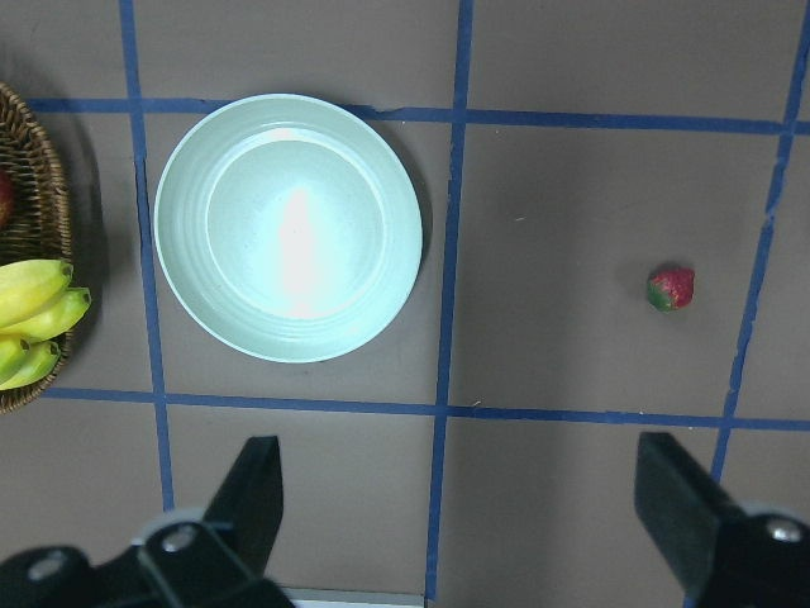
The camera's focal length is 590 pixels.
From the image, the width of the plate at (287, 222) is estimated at 19.4 centimetres.
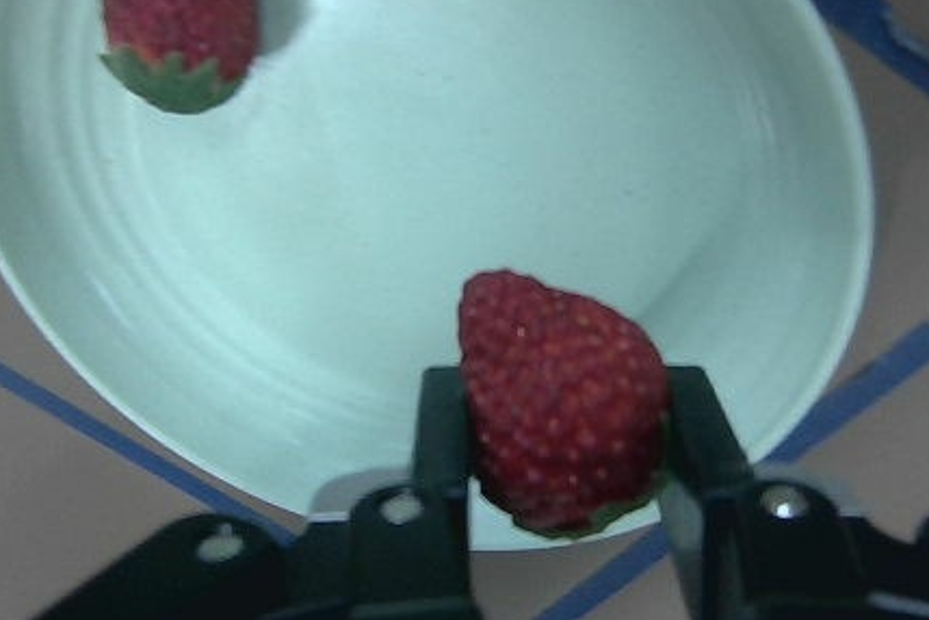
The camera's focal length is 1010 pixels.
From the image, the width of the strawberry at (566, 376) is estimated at 2.7 centimetres.
